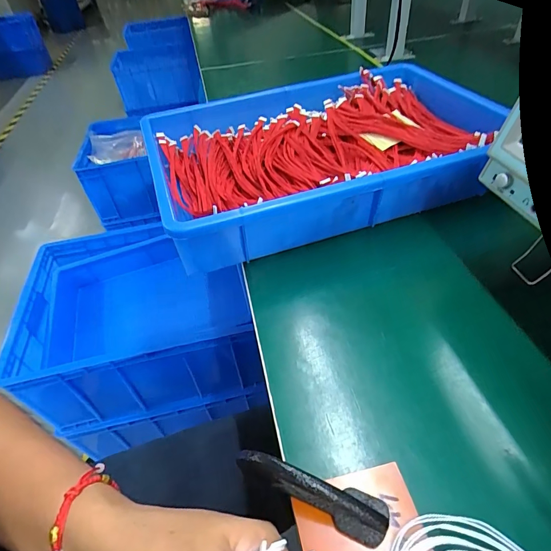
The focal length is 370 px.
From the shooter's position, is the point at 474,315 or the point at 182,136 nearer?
the point at 474,315

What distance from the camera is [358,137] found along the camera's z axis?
485mm

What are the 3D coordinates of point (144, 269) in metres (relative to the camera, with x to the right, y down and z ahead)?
(-0.319, -0.015, 0.908)

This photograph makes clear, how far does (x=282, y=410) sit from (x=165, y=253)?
2.231 feet

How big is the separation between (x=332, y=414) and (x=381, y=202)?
0.740ft

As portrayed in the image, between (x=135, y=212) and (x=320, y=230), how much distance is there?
1102 mm

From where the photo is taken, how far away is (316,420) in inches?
11.02

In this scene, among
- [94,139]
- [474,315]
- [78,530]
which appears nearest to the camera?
[78,530]

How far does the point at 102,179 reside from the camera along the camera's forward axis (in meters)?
1.247

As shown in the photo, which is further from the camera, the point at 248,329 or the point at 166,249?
the point at 166,249

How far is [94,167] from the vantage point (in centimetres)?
121.8

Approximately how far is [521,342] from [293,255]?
223 millimetres

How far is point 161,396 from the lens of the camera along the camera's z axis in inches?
31.95

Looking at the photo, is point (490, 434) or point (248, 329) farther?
point (248, 329)

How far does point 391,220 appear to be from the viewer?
432 millimetres

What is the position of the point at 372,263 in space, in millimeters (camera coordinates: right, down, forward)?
(103, -13, 396)

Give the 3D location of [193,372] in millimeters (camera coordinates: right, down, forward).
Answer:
(-170, 201, 775)

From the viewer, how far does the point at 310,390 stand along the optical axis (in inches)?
11.63

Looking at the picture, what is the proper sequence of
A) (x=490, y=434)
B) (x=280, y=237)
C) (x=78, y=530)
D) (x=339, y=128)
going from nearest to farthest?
(x=78, y=530) → (x=490, y=434) → (x=280, y=237) → (x=339, y=128)

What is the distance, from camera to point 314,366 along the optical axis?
0.310 m

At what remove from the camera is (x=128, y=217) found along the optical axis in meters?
1.357

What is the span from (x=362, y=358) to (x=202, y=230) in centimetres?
17.9

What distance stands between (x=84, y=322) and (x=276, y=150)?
588 millimetres
